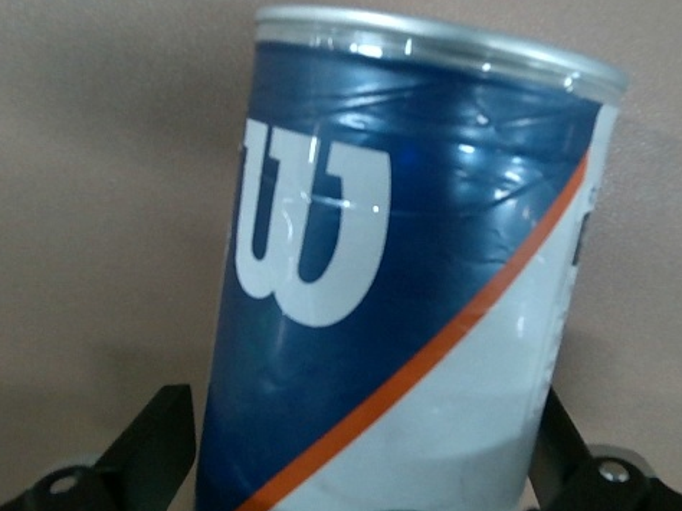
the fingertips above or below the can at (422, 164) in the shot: below
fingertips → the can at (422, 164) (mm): 99
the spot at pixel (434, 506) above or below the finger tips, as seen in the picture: below
